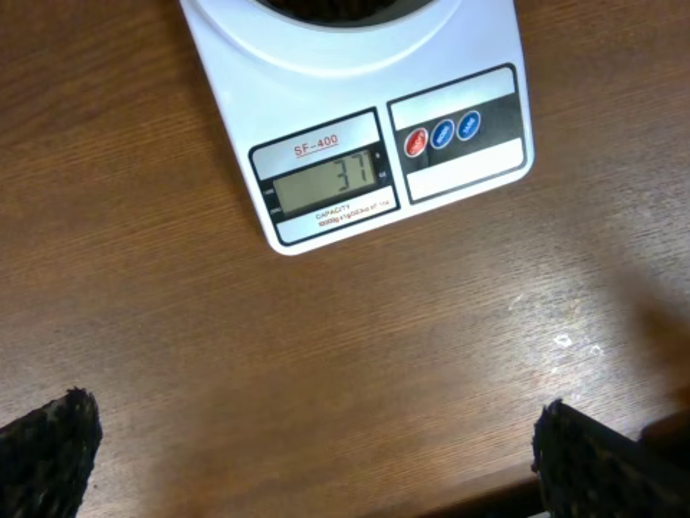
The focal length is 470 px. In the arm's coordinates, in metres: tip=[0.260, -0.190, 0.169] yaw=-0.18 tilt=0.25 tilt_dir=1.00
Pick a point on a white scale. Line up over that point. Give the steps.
White scale: pixel (374, 107)
Spot straight below the gripper: (294, 254)
Error right in the picture ≈ 0.040 m
Error up in the picture ≈ 0.077 m
Picture right, in the arm's axes = (cos(yaw), sin(yaw)) = (cos(-0.18), sin(-0.18)) = (0.984, -0.179)
Picture up, in the arm's axes = (-sin(yaw), cos(yaw)) = (0.179, 0.984)
Move = error right × picture right + error up × picture up = 0.040 × (0.984, -0.179) + 0.077 × (0.179, 0.984) = (0.053, 0.069) m
Goal = tip + move = (0.260, -0.190) + (0.053, 0.069) = (0.313, -0.121) m
Distance to move = √(0.053² + 0.069²) = 0.087 m
Already lined up (within 0.02 m)? 0.087 ≥ 0.02, so no
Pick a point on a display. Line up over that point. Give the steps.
Display: pixel (339, 177)
Spot straight below the gripper: (294, 254)
Error right in the picture ≈ 0.023 m
Error up in the picture ≈ 0.042 m
Picture right, in the arm's axes = (cos(yaw), sin(yaw)) = (cos(-0.18), sin(-0.18)) = (0.984, -0.179)
Picture up, in the arm's axes = (-sin(yaw), cos(yaw)) = (0.179, 0.984)
Move = error right × picture right + error up × picture up = 0.023 × (0.984, -0.179) + 0.042 × (0.179, 0.984) = (0.030, 0.037) m
Goal = tip + move = (0.260, -0.190) + (0.030, 0.037) = (0.290, -0.153) m
Distance to move = √(0.030² + 0.037²) = 0.048 m
Already lined up (within 0.02 m)? 0.048 ≥ 0.02, so no
